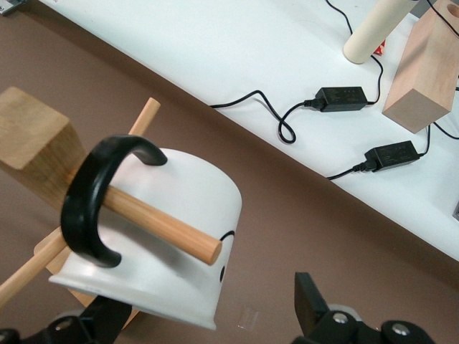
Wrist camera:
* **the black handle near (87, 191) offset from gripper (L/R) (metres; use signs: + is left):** 0.041
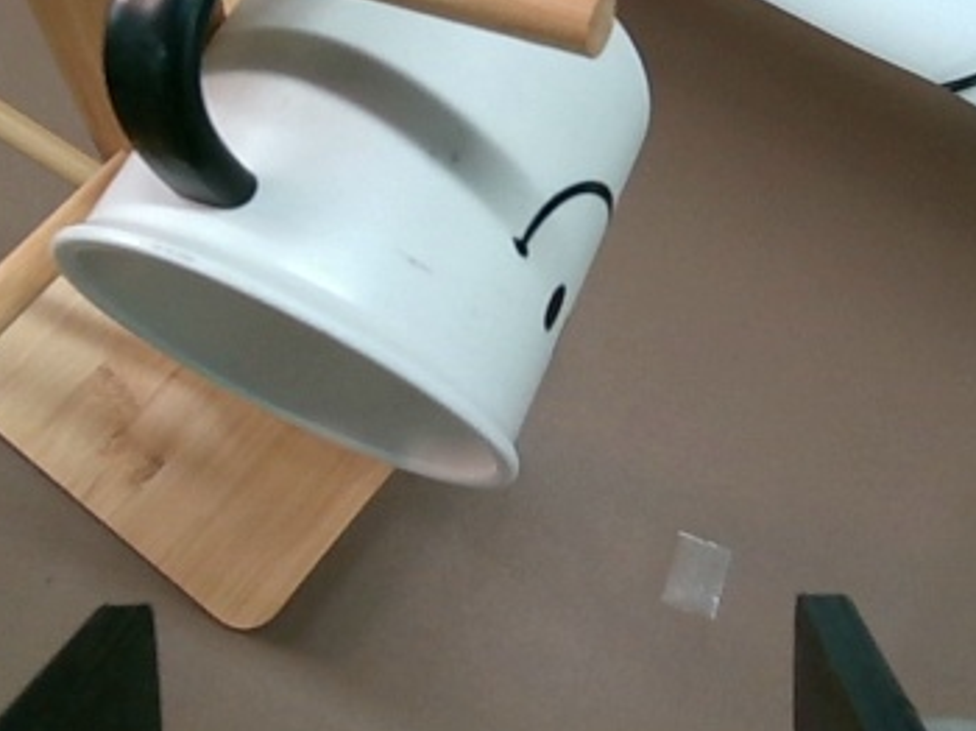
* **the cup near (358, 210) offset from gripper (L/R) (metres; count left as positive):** 0.020
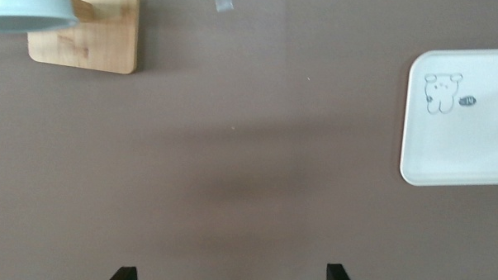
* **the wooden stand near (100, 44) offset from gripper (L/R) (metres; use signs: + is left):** 0.223
